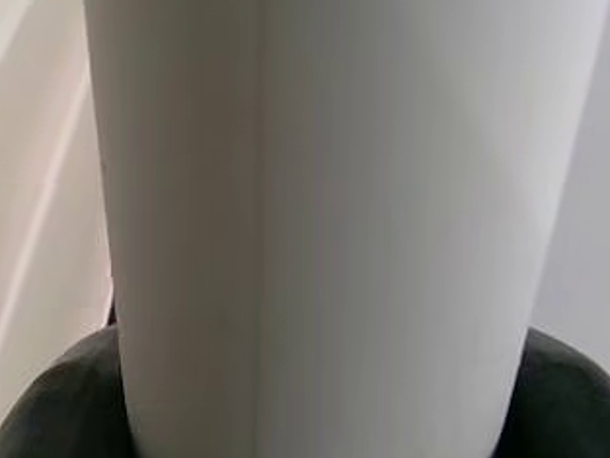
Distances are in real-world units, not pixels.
Please compute the straight-line distance between pixel (566, 394) and pixel (423, 328).
Roughly 0.7 inches.
Range to pixel (264, 421)?
Roughly 2.3 inches.
Let me know the depth of pixel (525, 398).
Roughly 2.7 inches.
Pixel (542, 386) and pixel (609, 441): distance?
Roughly 0.3 inches.
Estimate the distance from the camera to pixel (123, 377).
Roughly 2.7 inches.
what's the real distance pixel (123, 377) to pixel (525, 398)
Roughly 1.4 inches.
What's the camera's distance to pixel (609, 441)?
Roughly 2.5 inches.
Check whether the distance from the camera to pixel (566, 394) exceeds 1.8 inches.
Yes.
